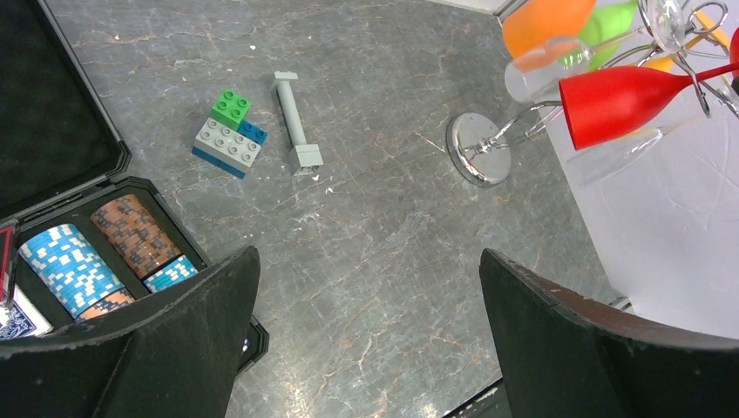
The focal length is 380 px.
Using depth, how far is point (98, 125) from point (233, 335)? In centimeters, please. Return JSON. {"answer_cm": 30.4}
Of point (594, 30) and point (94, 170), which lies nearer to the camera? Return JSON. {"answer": "point (94, 170)"}
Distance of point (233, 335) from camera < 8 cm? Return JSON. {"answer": false}
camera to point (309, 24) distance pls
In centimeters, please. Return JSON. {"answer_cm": 58.4}
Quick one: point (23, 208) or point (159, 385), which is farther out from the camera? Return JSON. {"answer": "point (23, 208)"}
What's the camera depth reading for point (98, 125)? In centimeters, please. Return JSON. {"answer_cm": 32.4}
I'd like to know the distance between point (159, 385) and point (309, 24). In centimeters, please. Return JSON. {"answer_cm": 60.4}
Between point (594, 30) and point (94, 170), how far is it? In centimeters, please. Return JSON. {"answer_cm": 63.4}
